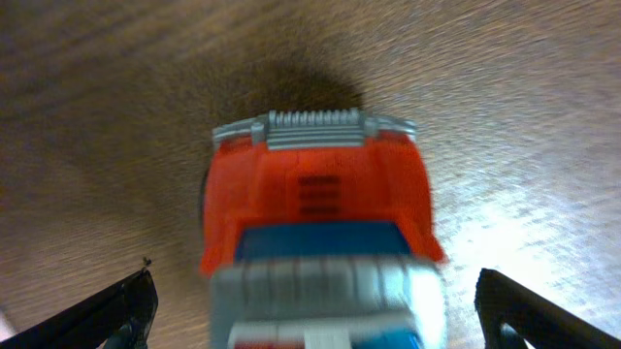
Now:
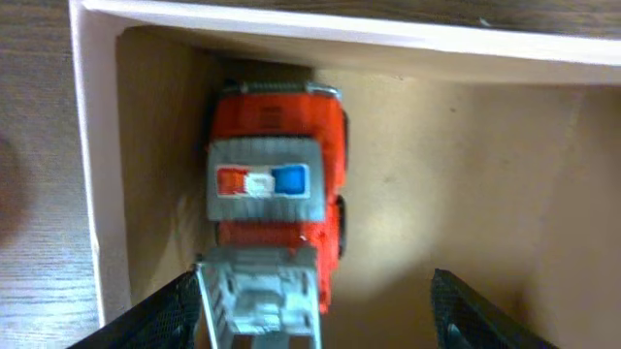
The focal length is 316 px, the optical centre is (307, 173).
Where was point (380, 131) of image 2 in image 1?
out of view
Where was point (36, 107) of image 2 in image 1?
out of view
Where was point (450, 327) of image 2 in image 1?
on the gripper
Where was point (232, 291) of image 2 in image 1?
out of view
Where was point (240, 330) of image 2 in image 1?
out of view
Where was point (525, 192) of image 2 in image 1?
out of view
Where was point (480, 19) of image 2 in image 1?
out of view
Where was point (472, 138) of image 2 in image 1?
out of view
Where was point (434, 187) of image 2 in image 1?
out of view
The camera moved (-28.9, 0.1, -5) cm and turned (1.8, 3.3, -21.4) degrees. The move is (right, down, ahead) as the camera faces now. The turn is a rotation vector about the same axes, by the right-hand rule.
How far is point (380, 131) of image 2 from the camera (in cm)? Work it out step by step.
In image 1: out of view, so can't triangulate
Depth ≈ 16.6 cm
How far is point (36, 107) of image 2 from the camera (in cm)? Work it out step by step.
In image 1: out of view, so can't triangulate
Depth ≈ 17.4 cm
